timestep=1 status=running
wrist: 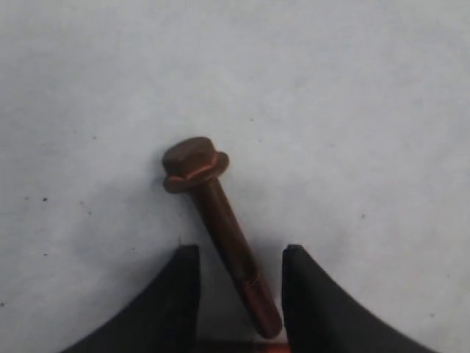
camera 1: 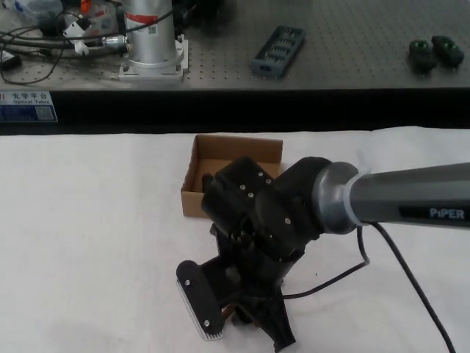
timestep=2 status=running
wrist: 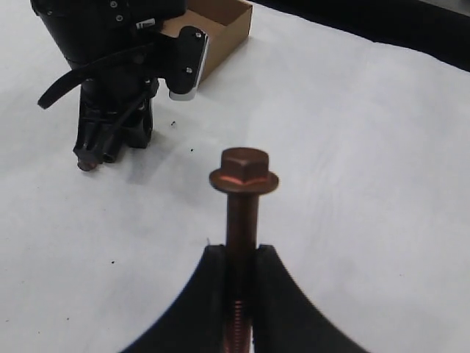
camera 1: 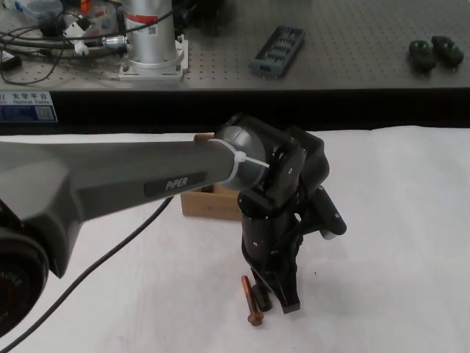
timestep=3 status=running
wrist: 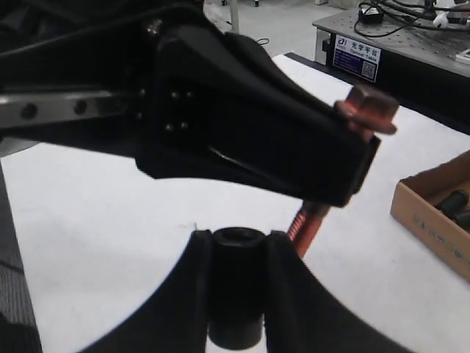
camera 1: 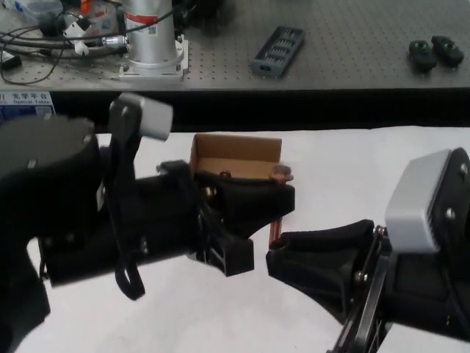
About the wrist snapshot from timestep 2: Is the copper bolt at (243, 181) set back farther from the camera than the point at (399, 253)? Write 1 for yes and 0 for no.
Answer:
0
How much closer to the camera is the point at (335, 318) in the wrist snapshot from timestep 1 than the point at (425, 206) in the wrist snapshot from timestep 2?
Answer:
334 mm
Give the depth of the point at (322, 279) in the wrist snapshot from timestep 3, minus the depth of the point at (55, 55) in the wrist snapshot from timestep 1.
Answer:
276 mm
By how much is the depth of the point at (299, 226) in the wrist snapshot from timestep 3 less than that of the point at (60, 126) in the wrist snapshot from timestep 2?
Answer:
290 mm
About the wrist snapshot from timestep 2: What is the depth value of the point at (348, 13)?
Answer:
652 mm
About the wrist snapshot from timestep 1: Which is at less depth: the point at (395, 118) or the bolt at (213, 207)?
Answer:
the bolt at (213, 207)
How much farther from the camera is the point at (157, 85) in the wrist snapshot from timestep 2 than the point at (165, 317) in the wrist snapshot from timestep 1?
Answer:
294 mm
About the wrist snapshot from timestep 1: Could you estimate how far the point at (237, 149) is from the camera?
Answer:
108 mm
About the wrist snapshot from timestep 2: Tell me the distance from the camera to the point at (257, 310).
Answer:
94 mm
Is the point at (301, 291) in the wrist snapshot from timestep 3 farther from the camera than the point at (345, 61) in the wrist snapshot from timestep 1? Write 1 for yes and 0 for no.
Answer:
0
